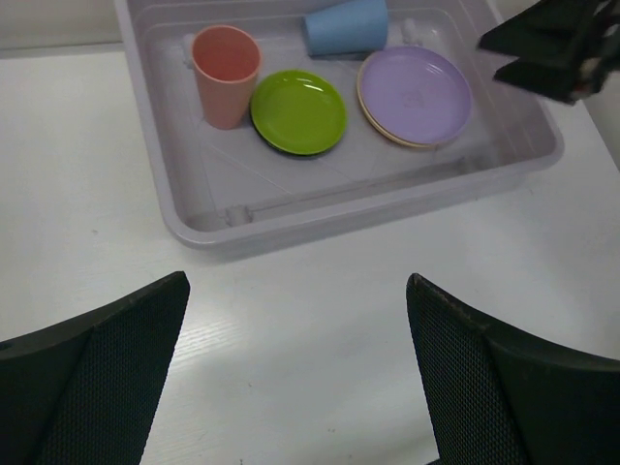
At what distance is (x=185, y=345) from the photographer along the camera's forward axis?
1.582 ft

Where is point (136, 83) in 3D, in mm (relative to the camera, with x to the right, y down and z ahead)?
(-210, -184, 456)

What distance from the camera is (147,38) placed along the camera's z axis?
0.57 metres

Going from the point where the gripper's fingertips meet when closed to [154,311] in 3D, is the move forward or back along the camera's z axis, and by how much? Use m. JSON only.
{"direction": "back", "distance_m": 0.032}

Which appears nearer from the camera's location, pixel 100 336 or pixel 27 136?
pixel 100 336

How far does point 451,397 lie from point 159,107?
57.9cm

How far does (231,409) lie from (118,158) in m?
0.37

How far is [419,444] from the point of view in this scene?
0.51 meters

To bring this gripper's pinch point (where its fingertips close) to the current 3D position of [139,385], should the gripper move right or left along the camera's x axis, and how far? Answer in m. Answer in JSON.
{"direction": "left", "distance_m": 0.042}

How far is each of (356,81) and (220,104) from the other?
24.8 cm

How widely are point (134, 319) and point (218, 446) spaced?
42.8 cm

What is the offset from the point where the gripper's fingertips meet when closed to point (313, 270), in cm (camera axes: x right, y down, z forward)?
(1.1, 3.3, 39.9)

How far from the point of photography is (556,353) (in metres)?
0.07

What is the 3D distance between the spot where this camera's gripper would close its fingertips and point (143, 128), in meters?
0.38

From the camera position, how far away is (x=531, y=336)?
8.5 cm

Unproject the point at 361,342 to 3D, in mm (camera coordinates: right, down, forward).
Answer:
(72, 149, 531)

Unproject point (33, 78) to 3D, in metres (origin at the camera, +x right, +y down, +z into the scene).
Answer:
(-0.395, -0.224, 0.537)

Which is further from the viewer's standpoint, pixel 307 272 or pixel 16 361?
pixel 307 272

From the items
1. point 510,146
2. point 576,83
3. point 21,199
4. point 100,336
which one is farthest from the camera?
point 510,146

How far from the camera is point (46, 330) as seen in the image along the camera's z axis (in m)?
0.09

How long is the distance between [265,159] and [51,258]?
314 mm

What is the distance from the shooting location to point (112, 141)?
21.10 inches

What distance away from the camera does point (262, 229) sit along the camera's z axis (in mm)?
433

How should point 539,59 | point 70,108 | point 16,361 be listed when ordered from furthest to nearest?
point 70,108
point 539,59
point 16,361

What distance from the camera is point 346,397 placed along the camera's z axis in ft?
1.66

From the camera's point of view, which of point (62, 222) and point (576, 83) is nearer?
point (576, 83)

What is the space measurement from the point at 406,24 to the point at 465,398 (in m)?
0.78
